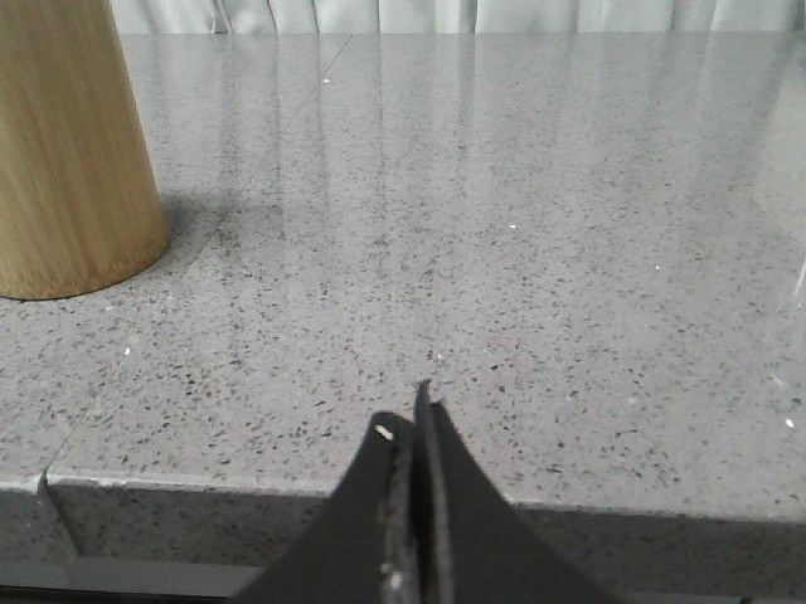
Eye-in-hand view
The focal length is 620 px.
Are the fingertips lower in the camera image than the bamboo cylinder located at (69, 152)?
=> Yes.
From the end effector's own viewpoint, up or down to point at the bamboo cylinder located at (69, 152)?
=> Camera frame says up.
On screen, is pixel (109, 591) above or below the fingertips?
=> Pixel (109, 591) appears below the fingertips in the picture.
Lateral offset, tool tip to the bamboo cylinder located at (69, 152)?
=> 5.1 in left, roughly.
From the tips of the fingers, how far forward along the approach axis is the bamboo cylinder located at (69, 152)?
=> Approximately 5.5 in.
